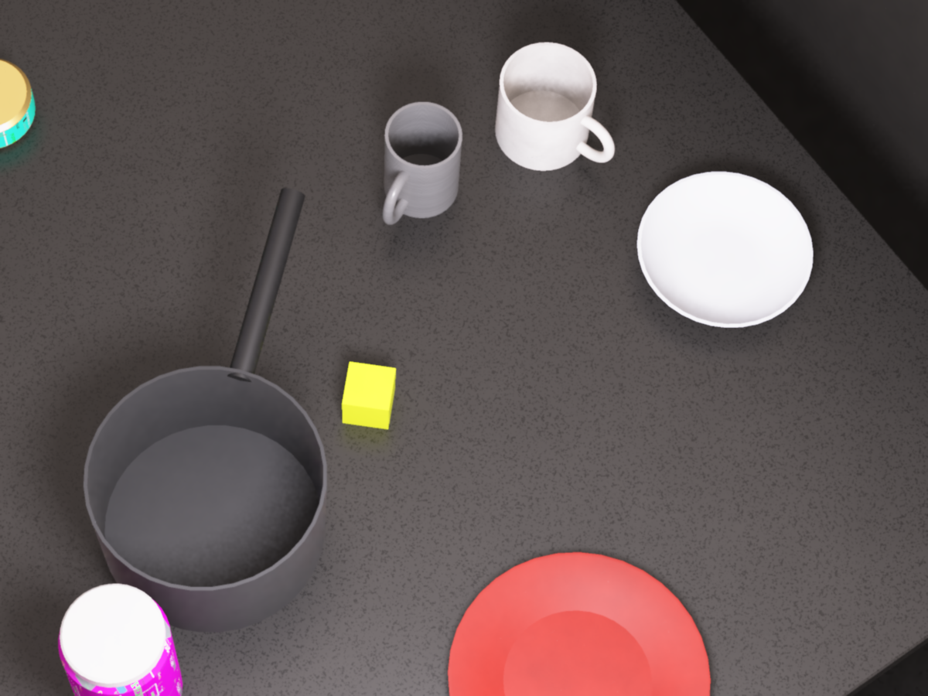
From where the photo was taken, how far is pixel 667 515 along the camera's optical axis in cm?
199.2

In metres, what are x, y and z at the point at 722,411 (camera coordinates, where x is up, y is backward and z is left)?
(-0.057, -2.038, -0.233)

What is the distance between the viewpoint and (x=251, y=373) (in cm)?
191.5

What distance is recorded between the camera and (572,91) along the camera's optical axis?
7.061 ft

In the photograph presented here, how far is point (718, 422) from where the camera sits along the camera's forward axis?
203.3 centimetres

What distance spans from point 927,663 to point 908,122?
2.185 feet

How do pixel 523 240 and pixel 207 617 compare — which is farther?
pixel 523 240

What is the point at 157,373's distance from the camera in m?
2.031

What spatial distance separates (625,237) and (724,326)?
138mm

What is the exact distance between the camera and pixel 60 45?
217.7cm

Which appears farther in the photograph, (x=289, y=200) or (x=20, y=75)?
(x=20, y=75)

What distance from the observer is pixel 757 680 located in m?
1.930

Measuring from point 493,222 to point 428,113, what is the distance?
0.401 ft

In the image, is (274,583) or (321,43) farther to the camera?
(321,43)

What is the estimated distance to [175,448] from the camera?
1.997 metres

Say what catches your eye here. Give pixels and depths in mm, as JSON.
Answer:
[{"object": "bowl", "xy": [725, 249], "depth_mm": 2105}]

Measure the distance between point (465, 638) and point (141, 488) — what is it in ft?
1.034

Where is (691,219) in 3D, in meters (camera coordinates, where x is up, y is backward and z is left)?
(0.120, -2.114, -0.212)
